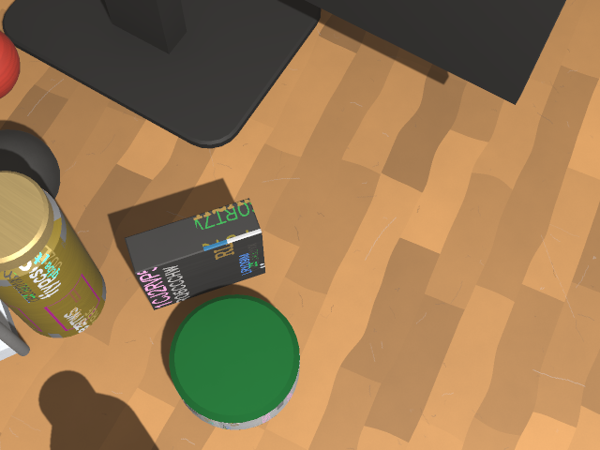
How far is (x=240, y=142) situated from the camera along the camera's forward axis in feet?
2.078

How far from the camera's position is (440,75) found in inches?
25.92

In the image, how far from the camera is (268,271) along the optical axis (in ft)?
1.945

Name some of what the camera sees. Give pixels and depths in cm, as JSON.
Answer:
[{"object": "box", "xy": [198, 254], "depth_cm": 51.7}]

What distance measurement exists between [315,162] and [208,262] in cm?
13.7

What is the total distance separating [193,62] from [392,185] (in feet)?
0.604

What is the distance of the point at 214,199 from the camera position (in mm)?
615

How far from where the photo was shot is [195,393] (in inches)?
20.60

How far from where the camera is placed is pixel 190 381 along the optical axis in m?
0.526

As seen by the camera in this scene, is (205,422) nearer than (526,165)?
Yes

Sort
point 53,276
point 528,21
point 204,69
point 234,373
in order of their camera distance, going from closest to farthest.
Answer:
point 528,21, point 53,276, point 234,373, point 204,69

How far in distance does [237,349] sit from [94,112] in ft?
0.765

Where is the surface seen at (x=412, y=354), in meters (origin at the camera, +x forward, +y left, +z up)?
(0.570, -0.077, -0.090)

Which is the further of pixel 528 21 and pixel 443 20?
pixel 443 20

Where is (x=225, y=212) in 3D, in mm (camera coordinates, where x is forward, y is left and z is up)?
(525, 47, 8)

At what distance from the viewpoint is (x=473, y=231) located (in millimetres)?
606

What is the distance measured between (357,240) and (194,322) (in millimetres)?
138

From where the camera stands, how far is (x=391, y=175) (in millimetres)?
623
